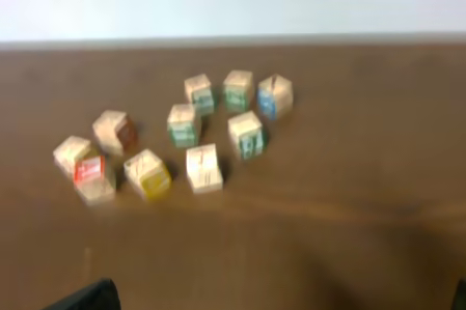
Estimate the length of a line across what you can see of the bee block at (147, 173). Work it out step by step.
Actual size ≈ 4.5 cm
Edge pixels: (135, 156), (161, 193)
Apparent size = √((161 - 135)² + (193 - 156)²) = 45 px
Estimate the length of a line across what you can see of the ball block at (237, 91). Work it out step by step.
Actual size ≈ 3.4 cm
Edge pixels: (224, 91), (252, 91)
Apparent size = 252 - 224 = 28 px
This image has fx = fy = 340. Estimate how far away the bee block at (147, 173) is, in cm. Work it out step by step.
Distance from the camera = focal length · actual size / apparent size = 340 · 4.5 / 45 = 34.0 cm
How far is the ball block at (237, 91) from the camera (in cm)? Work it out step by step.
Distance from the camera = focal length · actual size / apparent size = 340 · 3.4 / 28 = 41.3 cm
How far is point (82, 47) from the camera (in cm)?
57.8
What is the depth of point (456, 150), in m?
0.344
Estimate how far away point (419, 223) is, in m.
0.294
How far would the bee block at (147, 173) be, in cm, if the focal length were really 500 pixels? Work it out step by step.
Distance from the camera = focal length · actual size / apparent size = 500 · 4.5 / 45 = 50.0 cm
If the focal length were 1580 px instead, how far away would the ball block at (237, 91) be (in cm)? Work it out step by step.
Distance from the camera = focal length · actual size / apparent size = 1580 · 3.4 / 28 = 191.9 cm
